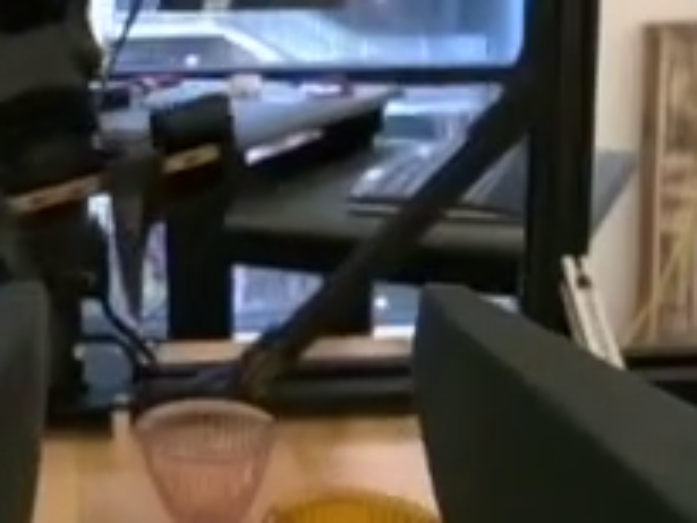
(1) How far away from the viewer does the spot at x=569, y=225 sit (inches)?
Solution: 31.9
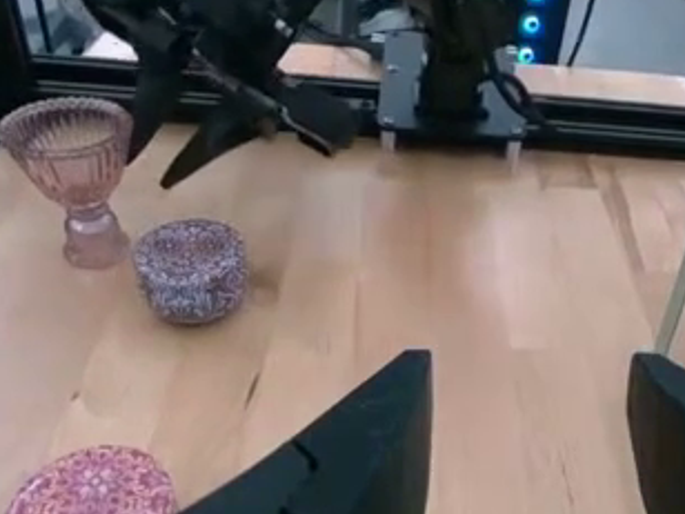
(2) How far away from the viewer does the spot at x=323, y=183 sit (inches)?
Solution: 22.4
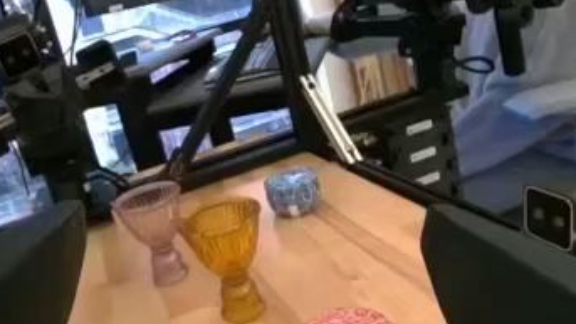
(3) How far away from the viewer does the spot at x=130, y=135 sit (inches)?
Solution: 44.6
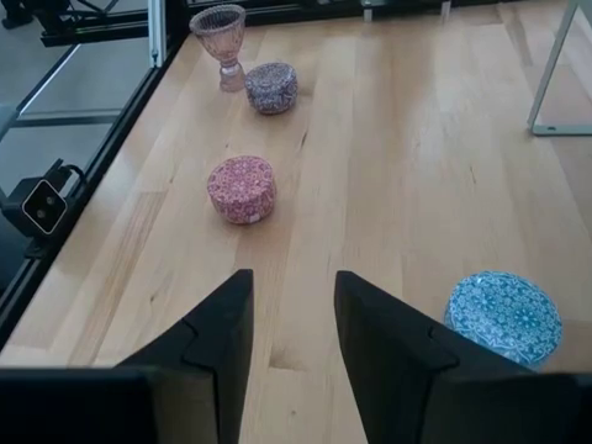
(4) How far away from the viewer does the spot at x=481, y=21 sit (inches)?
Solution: 22.1
